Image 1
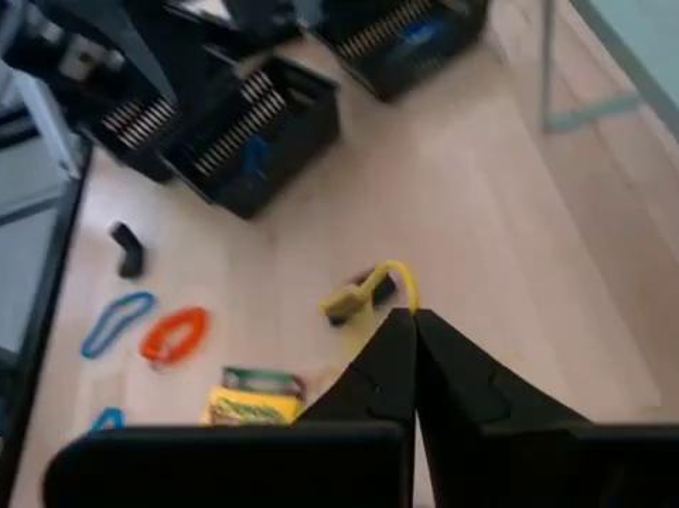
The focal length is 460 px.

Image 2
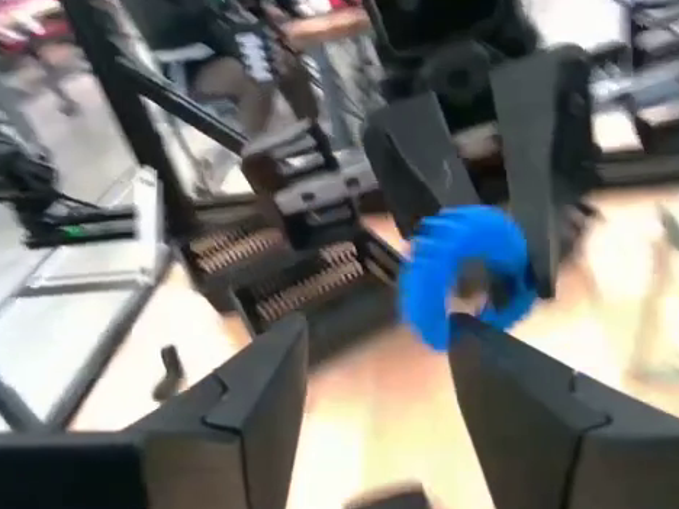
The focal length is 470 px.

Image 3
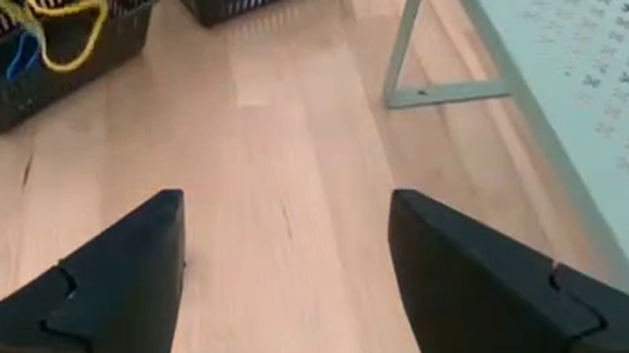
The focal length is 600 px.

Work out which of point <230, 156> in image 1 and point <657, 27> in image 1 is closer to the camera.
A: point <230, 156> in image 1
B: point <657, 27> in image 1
B
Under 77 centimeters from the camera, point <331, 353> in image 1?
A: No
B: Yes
B
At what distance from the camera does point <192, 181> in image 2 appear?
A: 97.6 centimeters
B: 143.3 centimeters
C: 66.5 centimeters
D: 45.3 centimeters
C
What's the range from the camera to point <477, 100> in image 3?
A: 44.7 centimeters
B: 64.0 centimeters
A
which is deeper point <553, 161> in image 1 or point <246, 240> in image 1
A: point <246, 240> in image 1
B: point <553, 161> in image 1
A
